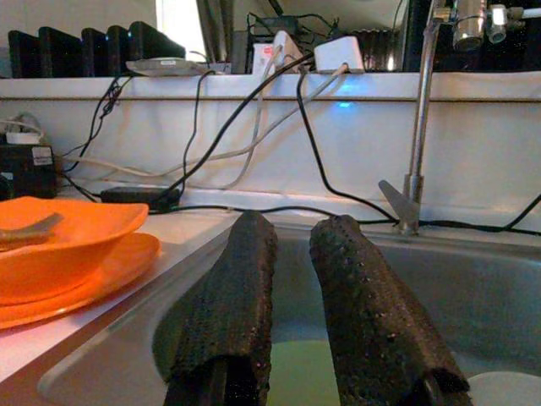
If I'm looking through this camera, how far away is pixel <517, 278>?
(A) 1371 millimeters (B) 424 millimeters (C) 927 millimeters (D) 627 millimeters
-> B
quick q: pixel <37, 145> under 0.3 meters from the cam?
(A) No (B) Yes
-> A
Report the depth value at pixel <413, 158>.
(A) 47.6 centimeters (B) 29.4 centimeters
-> A
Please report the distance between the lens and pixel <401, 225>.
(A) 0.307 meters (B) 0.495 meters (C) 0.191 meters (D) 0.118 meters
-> B
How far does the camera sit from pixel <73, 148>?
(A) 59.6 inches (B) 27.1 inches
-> B
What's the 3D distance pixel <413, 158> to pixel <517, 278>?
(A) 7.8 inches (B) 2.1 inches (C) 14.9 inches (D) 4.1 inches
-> A
